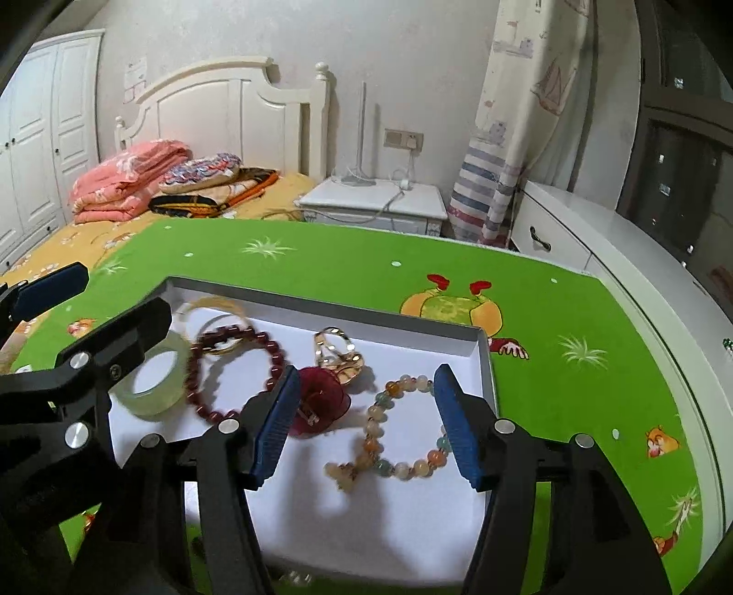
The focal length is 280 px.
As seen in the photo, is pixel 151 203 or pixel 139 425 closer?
pixel 139 425

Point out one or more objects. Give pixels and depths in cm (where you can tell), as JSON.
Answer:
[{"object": "gold clip", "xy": [339, 352], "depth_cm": 17.0}, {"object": "pastel bead bracelet", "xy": [403, 430]}, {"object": "white box", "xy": [481, 347], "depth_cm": 19.0}, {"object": "green cloth", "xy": [320, 256], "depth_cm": 32.7}]

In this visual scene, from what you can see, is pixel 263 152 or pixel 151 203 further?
pixel 263 152

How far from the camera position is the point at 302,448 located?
14.9cm

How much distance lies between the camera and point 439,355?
20.9 centimetres

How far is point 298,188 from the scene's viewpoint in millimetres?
1075

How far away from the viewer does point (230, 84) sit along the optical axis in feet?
3.099

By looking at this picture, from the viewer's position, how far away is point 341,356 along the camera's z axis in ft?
0.553

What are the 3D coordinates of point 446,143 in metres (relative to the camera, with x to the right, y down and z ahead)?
(0.349, -0.711, 1.083)

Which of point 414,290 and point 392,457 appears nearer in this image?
point 392,457

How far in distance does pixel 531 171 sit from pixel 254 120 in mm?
1206

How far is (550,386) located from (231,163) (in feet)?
3.952

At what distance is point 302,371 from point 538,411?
17.1 cm

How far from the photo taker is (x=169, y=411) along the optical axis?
5.96 inches

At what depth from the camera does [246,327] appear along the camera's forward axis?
0.202 metres

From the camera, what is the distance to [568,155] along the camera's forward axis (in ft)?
1.977

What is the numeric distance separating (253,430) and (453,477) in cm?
12.3

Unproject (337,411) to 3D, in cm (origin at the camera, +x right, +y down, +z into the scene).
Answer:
(-1.8, 6.4, 15.9)
